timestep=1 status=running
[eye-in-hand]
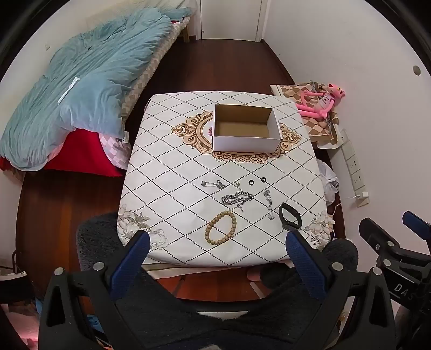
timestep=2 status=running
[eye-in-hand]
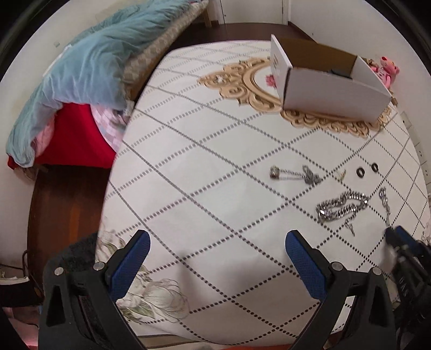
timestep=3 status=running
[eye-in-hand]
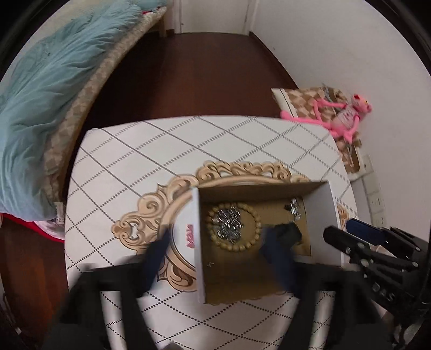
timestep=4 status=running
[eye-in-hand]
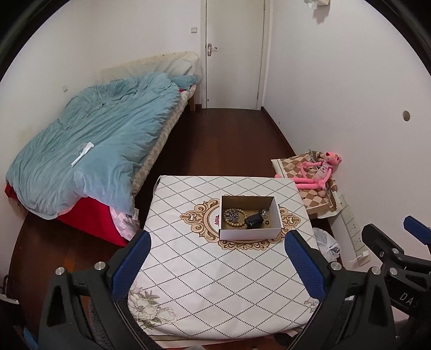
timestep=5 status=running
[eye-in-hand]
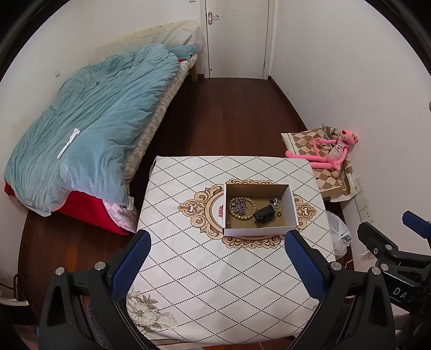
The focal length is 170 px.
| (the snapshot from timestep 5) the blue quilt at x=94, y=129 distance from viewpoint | 44.1 centimeters |
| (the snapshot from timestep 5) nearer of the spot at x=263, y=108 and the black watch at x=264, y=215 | the black watch at x=264, y=215 |
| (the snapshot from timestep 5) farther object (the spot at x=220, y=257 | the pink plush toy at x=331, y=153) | the pink plush toy at x=331, y=153 |
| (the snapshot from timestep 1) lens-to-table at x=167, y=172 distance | 42.7 centimeters |
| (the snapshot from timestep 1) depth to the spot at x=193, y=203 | 39.9 centimeters |
